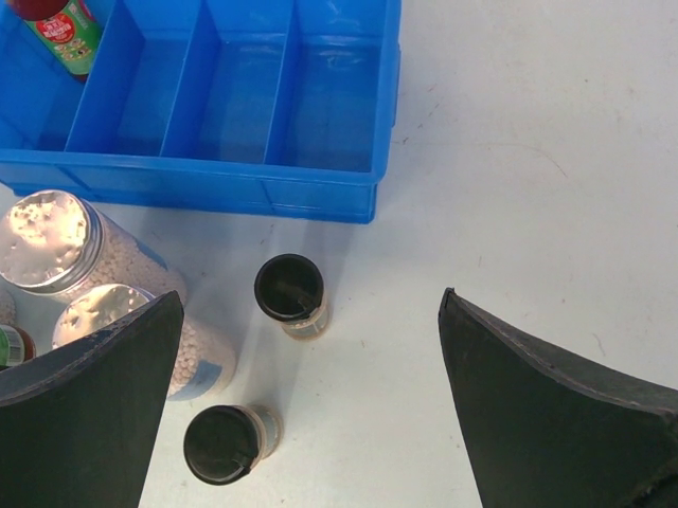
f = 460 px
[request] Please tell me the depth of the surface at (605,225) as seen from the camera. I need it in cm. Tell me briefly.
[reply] Somewhere near 38.3 centimeters.
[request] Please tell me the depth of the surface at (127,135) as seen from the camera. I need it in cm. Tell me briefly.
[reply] 42.1 centimeters from the camera.
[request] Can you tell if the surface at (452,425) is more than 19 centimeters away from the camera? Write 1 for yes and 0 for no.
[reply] 1
